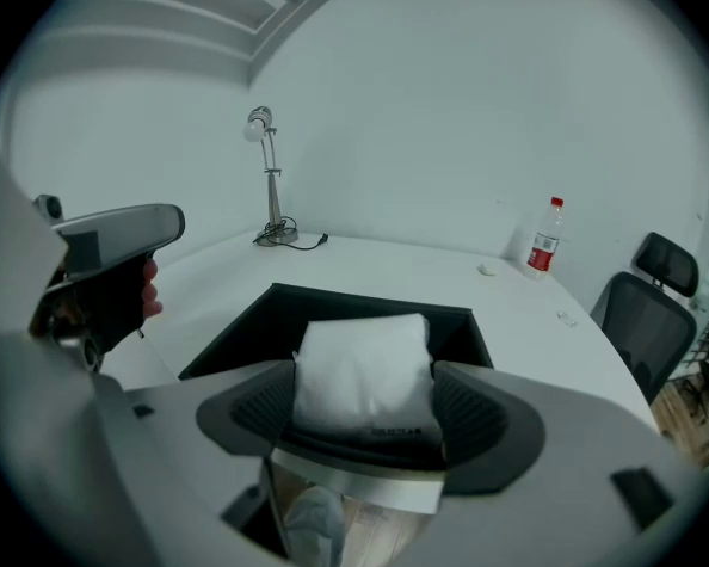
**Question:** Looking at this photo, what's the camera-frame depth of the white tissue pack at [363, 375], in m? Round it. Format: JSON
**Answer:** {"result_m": 0.08}

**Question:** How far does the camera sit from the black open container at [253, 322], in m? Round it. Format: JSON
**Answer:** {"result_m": 0.15}

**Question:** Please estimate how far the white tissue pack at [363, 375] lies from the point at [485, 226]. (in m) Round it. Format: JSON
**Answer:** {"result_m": 0.61}

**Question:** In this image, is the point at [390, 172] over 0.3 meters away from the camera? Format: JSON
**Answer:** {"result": true}

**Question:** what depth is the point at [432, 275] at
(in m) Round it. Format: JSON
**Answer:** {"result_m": 0.42}

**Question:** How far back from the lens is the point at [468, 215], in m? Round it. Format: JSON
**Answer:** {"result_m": 0.48}

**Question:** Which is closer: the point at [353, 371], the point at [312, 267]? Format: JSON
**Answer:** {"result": "point at [353, 371]"}

